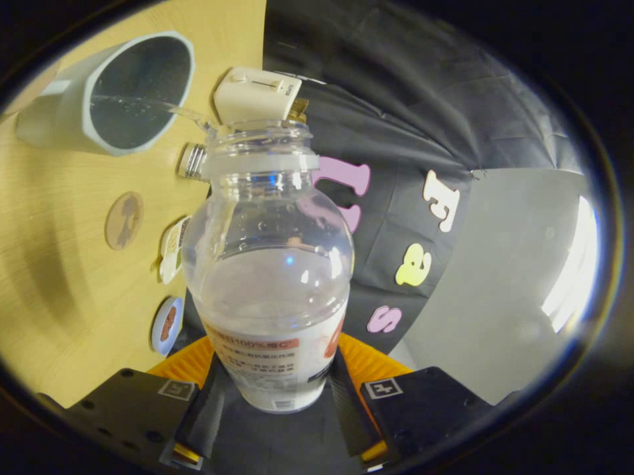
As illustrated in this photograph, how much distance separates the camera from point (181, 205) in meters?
0.387

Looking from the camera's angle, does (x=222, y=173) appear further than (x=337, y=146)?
No

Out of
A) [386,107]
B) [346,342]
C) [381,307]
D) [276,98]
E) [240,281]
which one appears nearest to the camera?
[240,281]

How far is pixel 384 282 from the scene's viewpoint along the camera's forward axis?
107.6cm

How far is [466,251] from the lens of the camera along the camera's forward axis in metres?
1.271

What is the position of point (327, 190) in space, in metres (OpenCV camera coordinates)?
(0.045, -0.214, 0.853)

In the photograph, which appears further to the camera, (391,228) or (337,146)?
(391,228)

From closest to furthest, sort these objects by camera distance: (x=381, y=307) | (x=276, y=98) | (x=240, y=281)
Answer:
1. (x=240, y=281)
2. (x=276, y=98)
3. (x=381, y=307)

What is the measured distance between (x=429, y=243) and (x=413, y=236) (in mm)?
162

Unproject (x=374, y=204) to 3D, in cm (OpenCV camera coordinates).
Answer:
(26.0, -17.1, 94.5)

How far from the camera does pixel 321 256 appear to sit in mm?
70

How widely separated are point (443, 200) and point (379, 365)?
1.299 metres

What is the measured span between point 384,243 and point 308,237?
100.1cm

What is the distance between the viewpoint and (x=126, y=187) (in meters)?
0.179

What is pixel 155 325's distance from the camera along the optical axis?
33.2cm

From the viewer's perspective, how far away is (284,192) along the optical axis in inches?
2.74

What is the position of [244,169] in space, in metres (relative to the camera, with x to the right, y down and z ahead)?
(-0.022, -0.025, 0.063)

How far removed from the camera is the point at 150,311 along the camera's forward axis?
0.332 metres

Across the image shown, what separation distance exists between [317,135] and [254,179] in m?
0.857

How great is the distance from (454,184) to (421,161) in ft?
1.110

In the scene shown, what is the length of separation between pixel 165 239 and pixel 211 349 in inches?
13.09

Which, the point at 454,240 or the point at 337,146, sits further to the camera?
the point at 454,240

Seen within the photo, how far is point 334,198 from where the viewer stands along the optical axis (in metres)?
0.871
